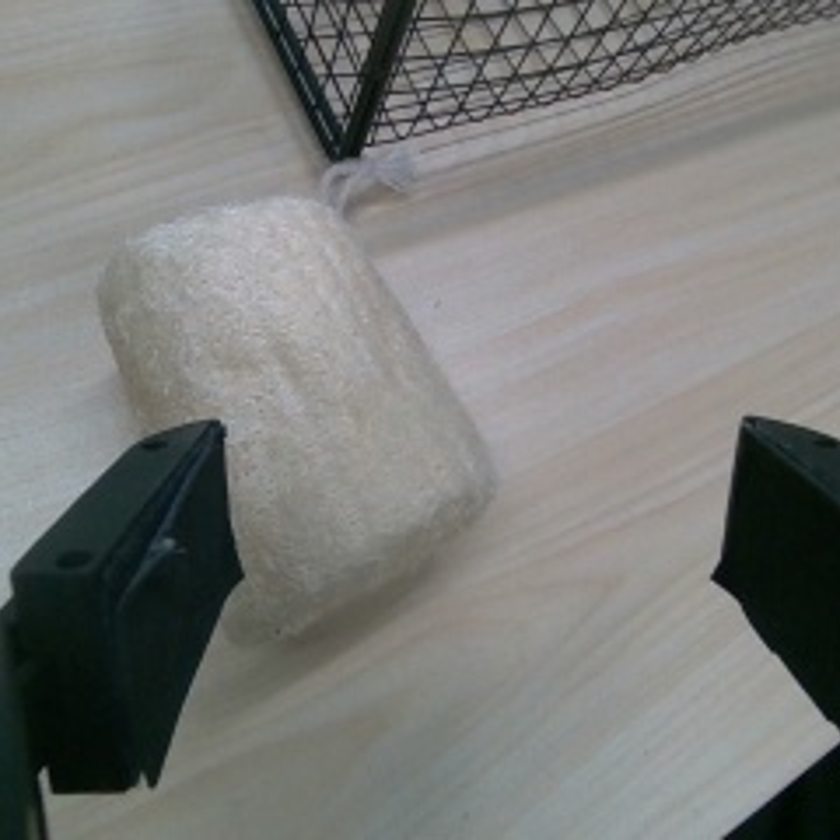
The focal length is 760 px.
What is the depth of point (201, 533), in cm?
8.7
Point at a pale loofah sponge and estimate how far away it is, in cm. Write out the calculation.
Position in the image: (264, 341)
Opposite edges: (218, 210), (374, 584)
Apparent size = sqrt((374 - 218)^2 + (584 - 210)^2) = 405 px
Real size ≈ 7.8 cm
Distance = focal length * real size / apparent size = 760 * 7.8 / 405 = 14.6 cm
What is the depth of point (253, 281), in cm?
14.3
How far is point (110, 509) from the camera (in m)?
0.075
